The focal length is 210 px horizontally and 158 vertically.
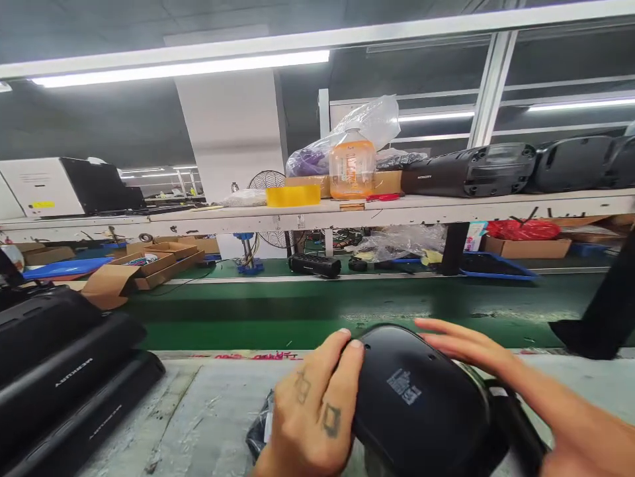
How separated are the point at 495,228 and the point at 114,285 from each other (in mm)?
1856

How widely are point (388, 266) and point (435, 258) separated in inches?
8.36

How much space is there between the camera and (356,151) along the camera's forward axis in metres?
0.43

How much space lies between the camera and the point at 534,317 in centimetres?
66.9

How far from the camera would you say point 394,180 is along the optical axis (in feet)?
1.78

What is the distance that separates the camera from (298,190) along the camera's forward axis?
39.6cm

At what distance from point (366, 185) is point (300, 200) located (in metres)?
0.16

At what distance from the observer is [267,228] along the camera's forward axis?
0.39 metres

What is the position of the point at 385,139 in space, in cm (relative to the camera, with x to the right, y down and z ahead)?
(19.1, -37.0, 61.5)

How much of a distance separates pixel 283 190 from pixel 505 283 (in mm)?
1041

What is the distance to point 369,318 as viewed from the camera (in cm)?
64.6

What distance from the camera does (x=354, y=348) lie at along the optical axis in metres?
0.17

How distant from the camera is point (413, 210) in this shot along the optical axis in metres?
0.39

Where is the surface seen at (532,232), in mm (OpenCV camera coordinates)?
(1086, -41, 1169)

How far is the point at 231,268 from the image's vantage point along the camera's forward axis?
1.08 m

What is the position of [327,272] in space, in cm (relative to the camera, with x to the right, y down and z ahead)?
(3.9, 18.5, 87.4)
